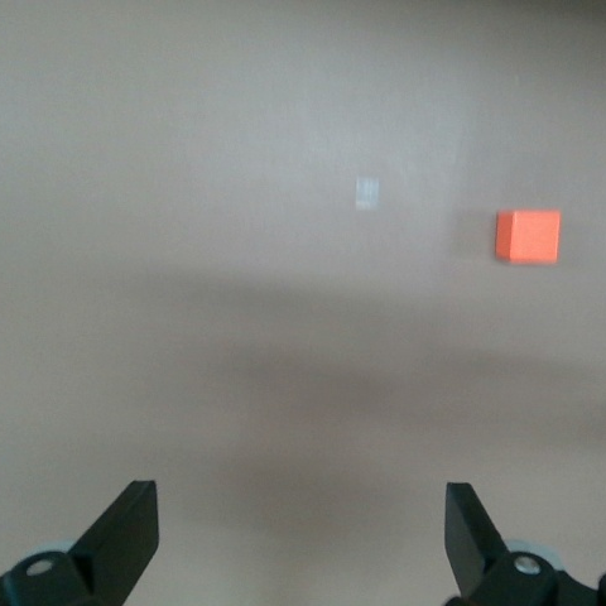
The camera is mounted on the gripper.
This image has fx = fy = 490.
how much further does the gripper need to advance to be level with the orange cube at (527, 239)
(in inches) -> Still 13.8 inches.
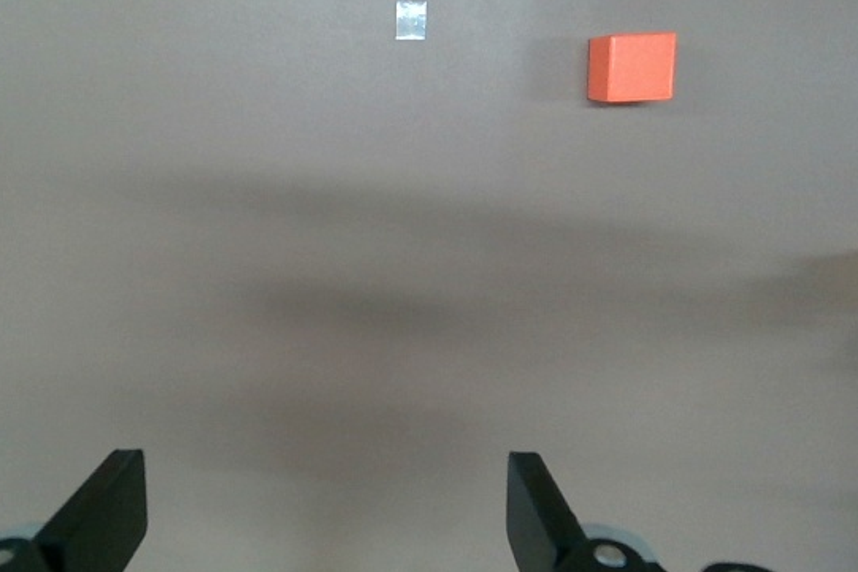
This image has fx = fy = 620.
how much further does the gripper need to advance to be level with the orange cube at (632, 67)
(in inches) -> Still 12.3 inches.
